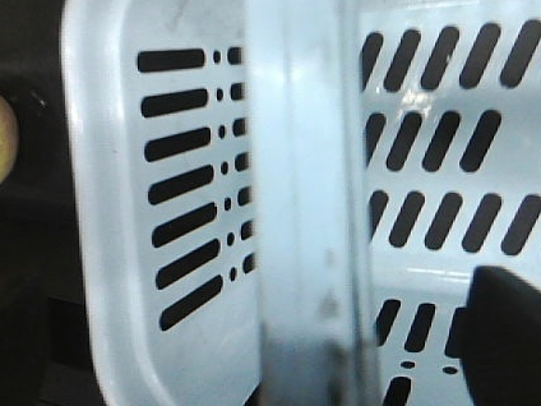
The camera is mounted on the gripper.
The surface at (x=58, y=150) and the surface at (x=461, y=222): distance in millimeters? Number only.

261

distance from camera to the surface at (x=217, y=179) in millimeters? Number only.

268

Looking at this photo, what's the depth of the surface at (x=456, y=139) in millimeters? Number only.

298

What's the camera's distance to the surface at (x=129, y=185) in millimeters? Number only.

221

What is the distance between the camera and the surface at (x=203, y=45) in millimeters? Number only.

251

Looking at this photo, what's the depth of the surface at (x=461, y=222) in millimeters? Number only.

306

Say which is nearer to the lens: the surface at (x=58, y=150) or the surface at (x=311, y=138).

surface at (x=311, y=138)

